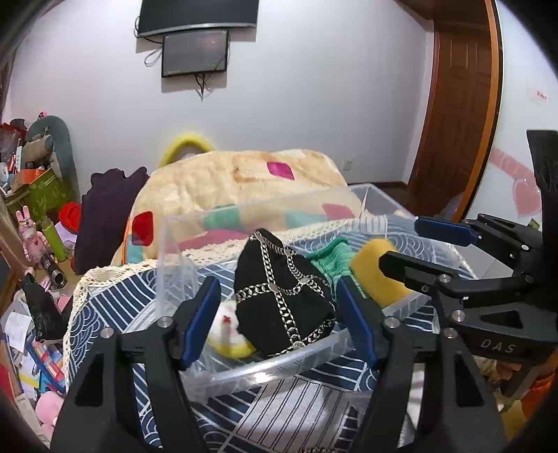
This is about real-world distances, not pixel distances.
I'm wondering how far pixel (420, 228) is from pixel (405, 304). About 7.0 centimetres.
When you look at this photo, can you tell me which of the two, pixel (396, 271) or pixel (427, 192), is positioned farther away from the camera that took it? Pixel (427, 192).
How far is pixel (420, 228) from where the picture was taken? About 15.4 centimetres.
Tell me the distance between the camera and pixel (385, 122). About 161.6 centimetres.
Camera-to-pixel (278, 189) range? About 57.8 centimetres.
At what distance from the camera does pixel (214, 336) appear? About 14.0 centimetres.
